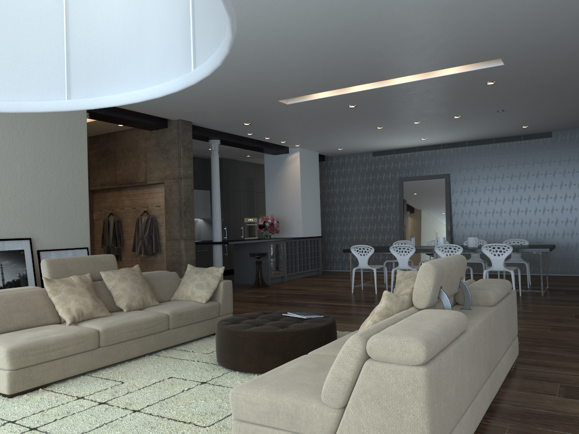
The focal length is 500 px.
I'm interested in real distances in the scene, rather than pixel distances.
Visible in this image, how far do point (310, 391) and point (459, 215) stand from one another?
9871mm

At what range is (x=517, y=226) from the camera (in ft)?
35.4

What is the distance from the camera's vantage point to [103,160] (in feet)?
30.3

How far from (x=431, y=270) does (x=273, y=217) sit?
8.27 metres

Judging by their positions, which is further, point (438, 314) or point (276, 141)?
point (276, 141)

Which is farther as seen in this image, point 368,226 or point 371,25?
point 368,226

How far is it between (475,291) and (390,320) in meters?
1.18

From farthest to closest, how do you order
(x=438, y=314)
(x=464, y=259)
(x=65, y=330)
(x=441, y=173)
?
1. (x=441, y=173)
2. (x=65, y=330)
3. (x=464, y=259)
4. (x=438, y=314)

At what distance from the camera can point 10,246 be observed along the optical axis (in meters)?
5.73

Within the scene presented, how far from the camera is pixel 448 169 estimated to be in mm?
11555

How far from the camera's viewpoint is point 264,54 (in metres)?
5.29

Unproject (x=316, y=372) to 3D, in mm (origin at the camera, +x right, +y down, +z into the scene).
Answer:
(141, 820, 2640)

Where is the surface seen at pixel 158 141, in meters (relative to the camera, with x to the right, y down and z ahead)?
(-2.21, -1.28, 8.48)

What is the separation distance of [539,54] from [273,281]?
6.71 meters

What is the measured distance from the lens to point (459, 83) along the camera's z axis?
262 inches

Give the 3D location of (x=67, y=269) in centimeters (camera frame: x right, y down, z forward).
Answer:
(-209, 50, 471)

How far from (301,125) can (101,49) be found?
8374mm

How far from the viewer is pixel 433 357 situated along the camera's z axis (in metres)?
2.12

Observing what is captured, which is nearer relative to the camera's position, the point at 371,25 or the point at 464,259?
the point at 464,259

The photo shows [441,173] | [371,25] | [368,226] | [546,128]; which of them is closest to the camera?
[371,25]

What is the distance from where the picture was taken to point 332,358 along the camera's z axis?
2.91 meters

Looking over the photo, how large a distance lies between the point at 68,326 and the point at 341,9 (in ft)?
11.5

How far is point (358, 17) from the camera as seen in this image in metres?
4.42
